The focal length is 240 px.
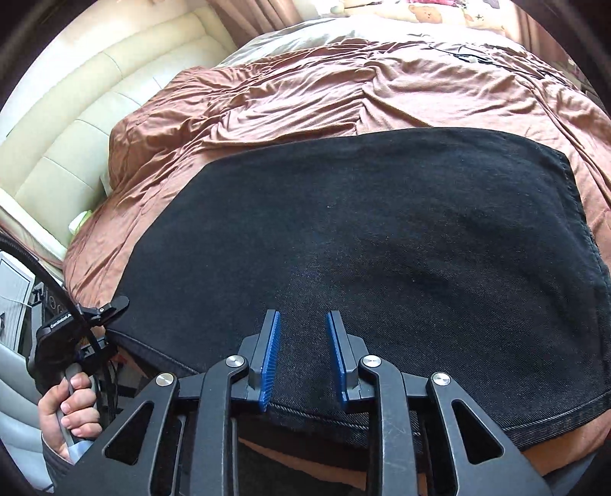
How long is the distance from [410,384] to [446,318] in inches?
2.82

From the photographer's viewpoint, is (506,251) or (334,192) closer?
(506,251)

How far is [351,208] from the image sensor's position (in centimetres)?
20.2

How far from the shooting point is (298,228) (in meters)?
0.211

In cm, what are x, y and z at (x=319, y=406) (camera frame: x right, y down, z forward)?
(1.0, 8.6, 11.7)

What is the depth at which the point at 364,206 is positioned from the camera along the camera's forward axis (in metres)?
0.198

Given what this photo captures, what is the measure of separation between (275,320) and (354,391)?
5.4 centimetres

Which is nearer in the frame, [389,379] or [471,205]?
[389,379]

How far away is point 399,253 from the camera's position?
161 millimetres

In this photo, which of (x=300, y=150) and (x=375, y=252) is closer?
(x=375, y=252)

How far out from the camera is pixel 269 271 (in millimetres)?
195

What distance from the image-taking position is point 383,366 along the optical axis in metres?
0.078

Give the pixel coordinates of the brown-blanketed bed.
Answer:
[306, 92]

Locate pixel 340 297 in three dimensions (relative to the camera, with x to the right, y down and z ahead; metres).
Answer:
(0.027, 0.029, 0.160)

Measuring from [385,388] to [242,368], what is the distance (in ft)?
0.167

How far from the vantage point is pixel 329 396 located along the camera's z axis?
0.394 feet

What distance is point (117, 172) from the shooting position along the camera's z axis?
0.579 m

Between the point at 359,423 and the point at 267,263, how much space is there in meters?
0.141
